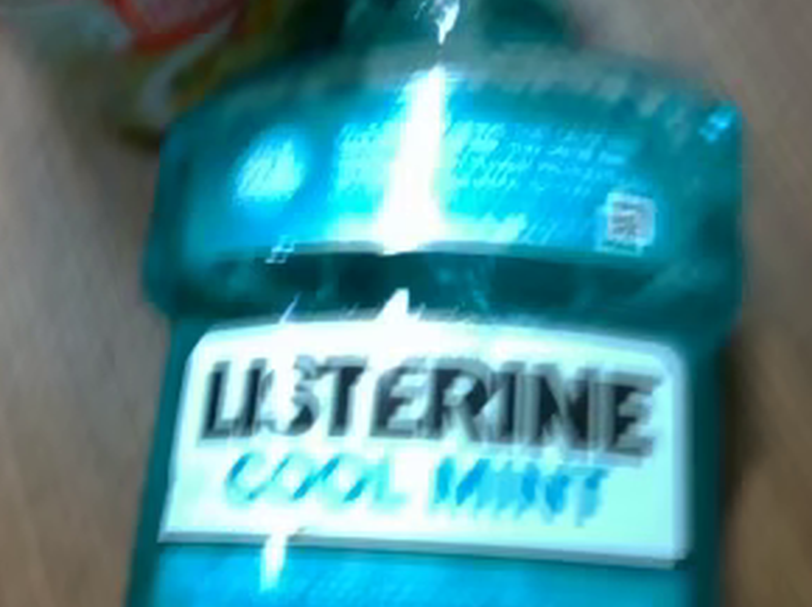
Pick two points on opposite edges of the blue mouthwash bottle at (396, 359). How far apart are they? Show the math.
Actual size ≈ 6.5 cm
Opposite edges: (172, 350), (715, 372)
Apparent size = √((715 - 172)² + (372 - 350)²) = 543 px
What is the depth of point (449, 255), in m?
0.100
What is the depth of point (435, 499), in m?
0.094
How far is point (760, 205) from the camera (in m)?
0.141
